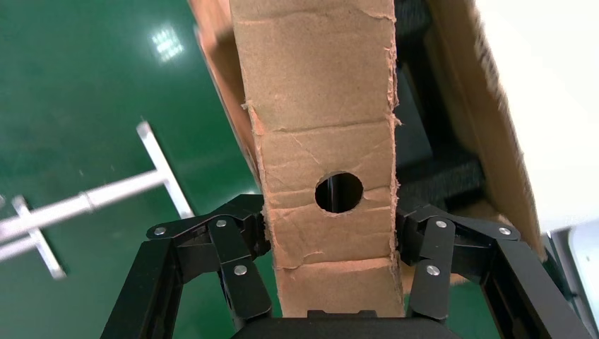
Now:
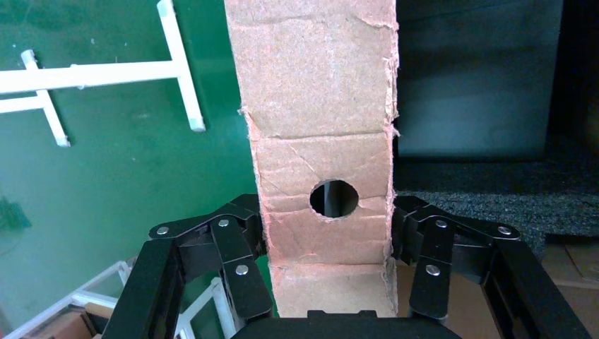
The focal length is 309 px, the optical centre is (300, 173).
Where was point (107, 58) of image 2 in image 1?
[95, 183]
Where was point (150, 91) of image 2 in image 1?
[139, 200]
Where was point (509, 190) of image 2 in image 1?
[416, 180]
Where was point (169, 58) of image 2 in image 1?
[153, 167]
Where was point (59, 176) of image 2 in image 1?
[55, 310]
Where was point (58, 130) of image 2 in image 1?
[53, 262]
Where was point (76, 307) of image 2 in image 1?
out of view
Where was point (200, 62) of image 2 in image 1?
[181, 164]
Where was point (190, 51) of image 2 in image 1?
[170, 158]
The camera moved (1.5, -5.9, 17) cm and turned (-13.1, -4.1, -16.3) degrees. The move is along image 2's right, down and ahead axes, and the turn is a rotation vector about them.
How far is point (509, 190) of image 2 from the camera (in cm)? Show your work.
Same point in image 1: (416, 180)
Lens distortion: small
Corrected for the turn = (416, 180) rotated by (13.1, 4.1, 16.3) degrees = (446, 146)
Shift in x = 446 - 509 = -63 px
Pixels from centre = 446 - 300 = 146 px
Depth = (focal length * move right - pixels from centre * move ahead) / shift = (309 * 1.5 - 146 * 17) / (-63) = (463.5 - 2482) / (-63) = -2018.5 / (-63) = 32.0 cm
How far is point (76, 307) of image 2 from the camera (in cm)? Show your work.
Same point in image 1: out of view, so can't triangulate
Depth by eye ≈ 143.2 cm
